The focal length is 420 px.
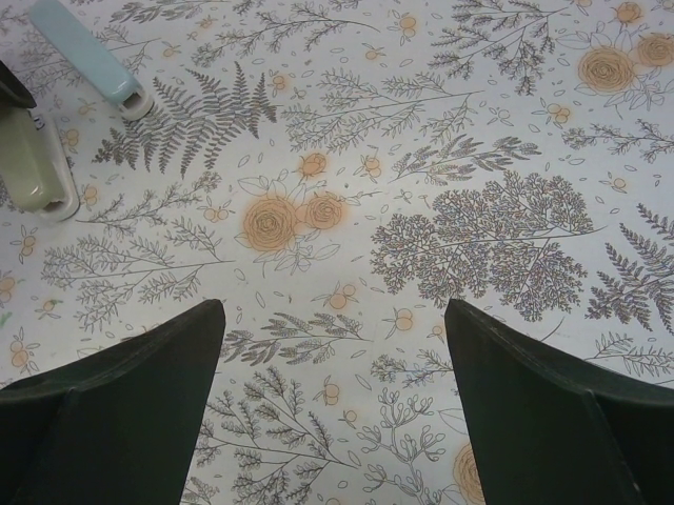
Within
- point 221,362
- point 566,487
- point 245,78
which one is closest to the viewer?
point 566,487

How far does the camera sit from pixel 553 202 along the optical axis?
0.29 metres

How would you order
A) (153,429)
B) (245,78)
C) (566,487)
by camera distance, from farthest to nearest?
(245,78)
(153,429)
(566,487)

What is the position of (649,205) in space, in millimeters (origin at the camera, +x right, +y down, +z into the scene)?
(215, -36, 282)

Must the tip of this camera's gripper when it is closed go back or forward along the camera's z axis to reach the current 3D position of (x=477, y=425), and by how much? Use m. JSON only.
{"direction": "back", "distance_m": 0.033}

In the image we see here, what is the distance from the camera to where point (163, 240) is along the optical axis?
1.032 ft

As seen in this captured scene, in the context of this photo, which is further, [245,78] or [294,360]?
[245,78]

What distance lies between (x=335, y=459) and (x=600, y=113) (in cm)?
30.9

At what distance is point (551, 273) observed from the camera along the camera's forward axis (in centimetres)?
27.8

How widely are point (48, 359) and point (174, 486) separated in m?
0.26

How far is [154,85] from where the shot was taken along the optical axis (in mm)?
351

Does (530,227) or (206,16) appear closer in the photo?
(530,227)

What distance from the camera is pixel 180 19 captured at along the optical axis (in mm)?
366

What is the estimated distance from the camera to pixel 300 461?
0.873 feet

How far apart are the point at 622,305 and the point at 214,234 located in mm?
287

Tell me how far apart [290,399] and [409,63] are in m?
0.27

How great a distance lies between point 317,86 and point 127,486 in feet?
1.02

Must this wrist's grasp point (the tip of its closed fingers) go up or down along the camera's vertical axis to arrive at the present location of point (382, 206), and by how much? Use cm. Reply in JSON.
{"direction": "up", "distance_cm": 5.6}

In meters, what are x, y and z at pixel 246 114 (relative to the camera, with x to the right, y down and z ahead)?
(-0.073, -0.116, 0.334)

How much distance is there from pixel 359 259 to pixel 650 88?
0.821 feet

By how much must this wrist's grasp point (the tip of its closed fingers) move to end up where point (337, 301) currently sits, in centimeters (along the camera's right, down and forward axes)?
(0.1, 1.2, 14.0)

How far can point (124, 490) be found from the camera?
0.08 m

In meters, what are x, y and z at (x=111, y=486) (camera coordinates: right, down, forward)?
(-0.043, 0.043, 0.077)

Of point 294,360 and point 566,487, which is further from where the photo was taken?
point 294,360

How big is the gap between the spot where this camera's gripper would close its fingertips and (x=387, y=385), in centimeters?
14.3

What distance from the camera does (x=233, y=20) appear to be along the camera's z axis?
0.36 meters

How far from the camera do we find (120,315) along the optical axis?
0.996 feet
